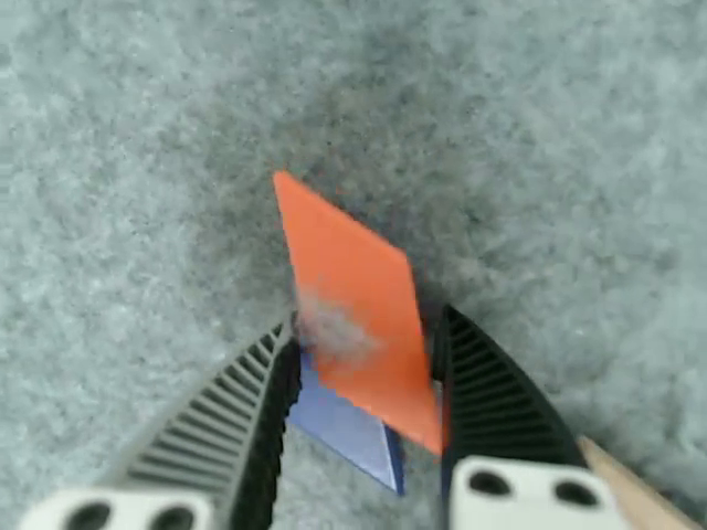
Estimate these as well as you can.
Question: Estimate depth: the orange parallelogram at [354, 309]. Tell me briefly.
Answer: 4.3 in from the camera.

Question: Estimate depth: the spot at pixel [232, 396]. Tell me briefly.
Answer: 3.7 in from the camera.

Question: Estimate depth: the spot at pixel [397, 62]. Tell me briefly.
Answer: 4.5 in from the camera.

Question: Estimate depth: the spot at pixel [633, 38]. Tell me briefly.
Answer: 4.3 in from the camera.

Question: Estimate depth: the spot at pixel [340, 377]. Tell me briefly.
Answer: 4.5 in from the camera.

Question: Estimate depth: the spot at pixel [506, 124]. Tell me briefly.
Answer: 4.5 in from the camera.

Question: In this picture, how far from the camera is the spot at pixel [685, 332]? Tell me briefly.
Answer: Close to 4.7 in.

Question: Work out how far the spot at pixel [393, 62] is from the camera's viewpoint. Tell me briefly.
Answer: It's about 4.5 in away.

